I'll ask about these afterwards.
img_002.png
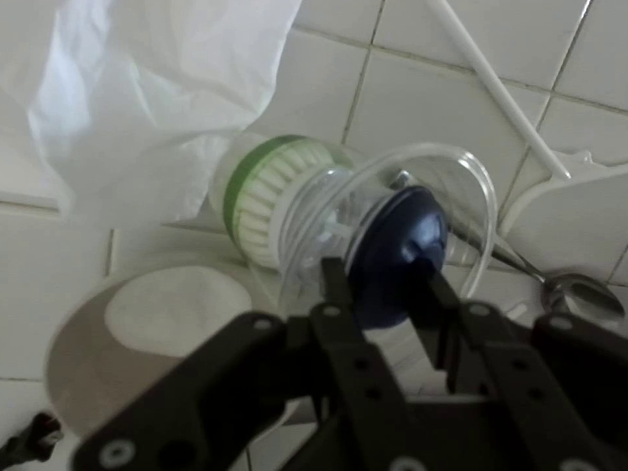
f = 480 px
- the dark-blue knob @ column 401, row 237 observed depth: 16.6 centimetres
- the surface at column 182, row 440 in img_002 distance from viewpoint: 8.4 centimetres
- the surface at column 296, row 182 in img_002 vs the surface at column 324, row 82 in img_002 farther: the surface at column 324, row 82 in img_002
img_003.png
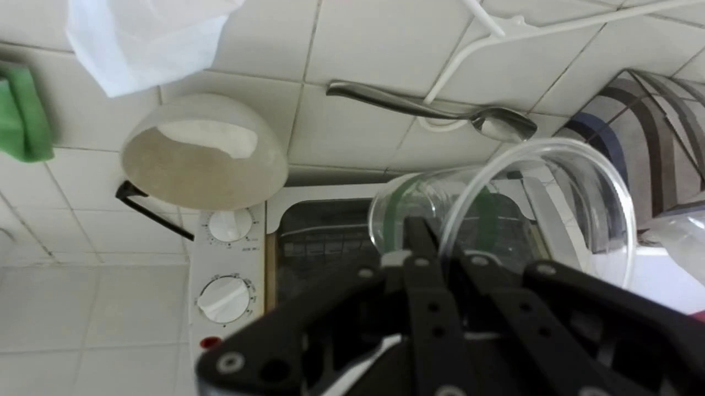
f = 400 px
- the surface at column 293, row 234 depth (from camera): 40.6 centimetres
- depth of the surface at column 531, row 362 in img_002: 10.1 centimetres
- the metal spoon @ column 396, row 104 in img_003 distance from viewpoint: 35.2 centimetres
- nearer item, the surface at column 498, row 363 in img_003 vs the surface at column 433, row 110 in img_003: the surface at column 498, row 363 in img_003
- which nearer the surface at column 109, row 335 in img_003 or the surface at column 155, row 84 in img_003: the surface at column 155, row 84 in img_003
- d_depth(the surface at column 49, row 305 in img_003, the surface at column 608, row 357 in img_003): 42.2 centimetres
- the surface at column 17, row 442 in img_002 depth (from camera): 28.9 centimetres
